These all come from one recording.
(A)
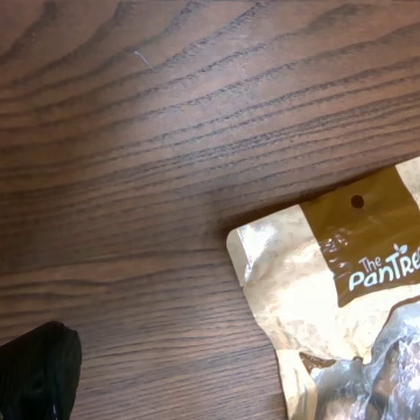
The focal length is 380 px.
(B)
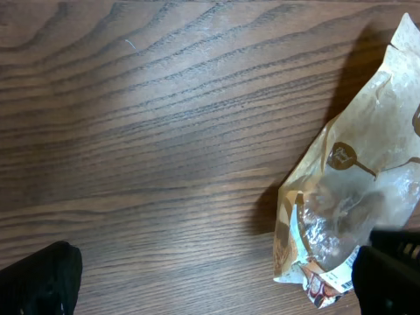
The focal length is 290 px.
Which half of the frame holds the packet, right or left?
Right
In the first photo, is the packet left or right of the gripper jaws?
Right
